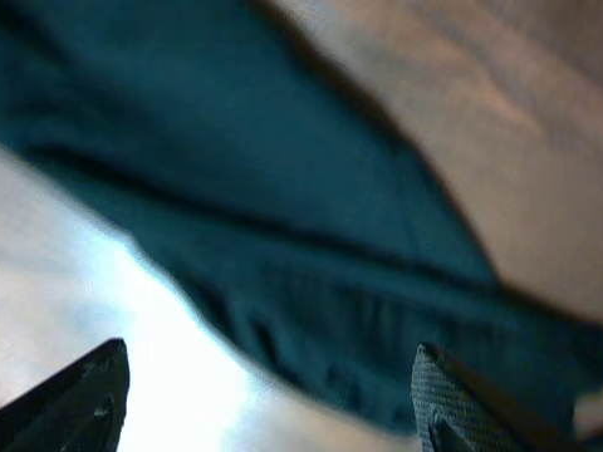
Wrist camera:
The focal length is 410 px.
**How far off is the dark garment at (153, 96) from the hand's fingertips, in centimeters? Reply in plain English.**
The distance from the fingertips to the dark garment at (153, 96) is 12.9 cm.

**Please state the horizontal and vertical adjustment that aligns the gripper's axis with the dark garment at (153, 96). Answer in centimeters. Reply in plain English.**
In the gripper's frame, pointing the fingers straight at the dark garment at (153, 96) calls for a shift of 5.1 cm left and 4.9 cm up.

